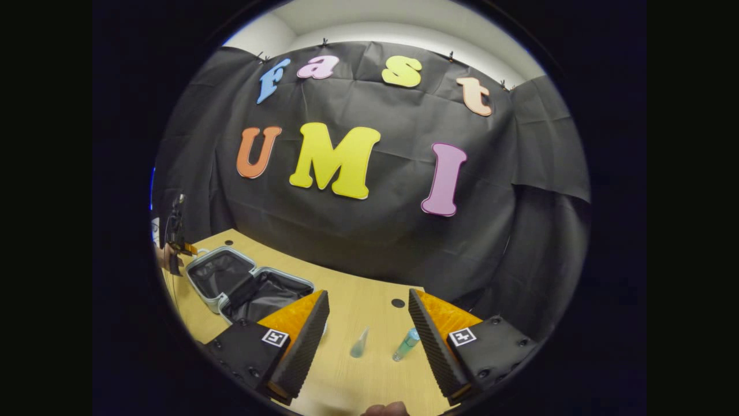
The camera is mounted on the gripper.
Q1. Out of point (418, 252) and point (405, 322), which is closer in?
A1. The closer one is point (405, 322).

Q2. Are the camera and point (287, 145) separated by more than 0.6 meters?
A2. Yes

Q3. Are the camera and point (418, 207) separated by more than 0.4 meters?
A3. Yes

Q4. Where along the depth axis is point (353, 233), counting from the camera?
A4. That's 0.864 meters.

